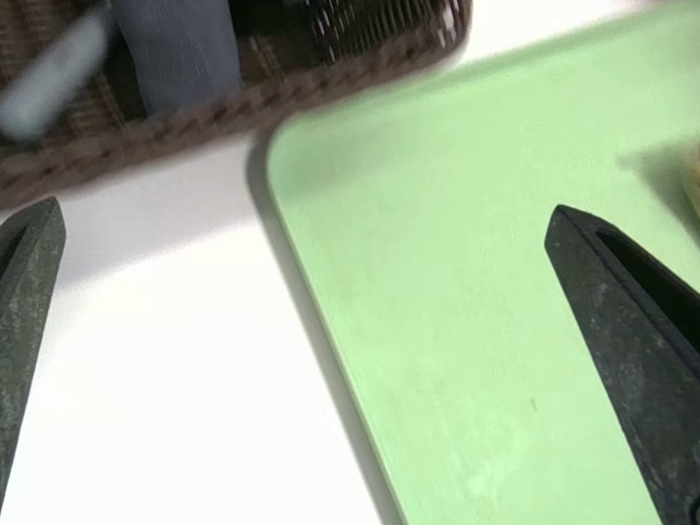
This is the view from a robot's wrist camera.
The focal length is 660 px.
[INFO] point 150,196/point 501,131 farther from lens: Point 501,131.
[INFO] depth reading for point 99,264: 12.3 in.
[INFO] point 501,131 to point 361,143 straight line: 3.2 in.
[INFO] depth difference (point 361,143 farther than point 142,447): 2.5 in.
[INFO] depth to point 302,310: 13.1 in.
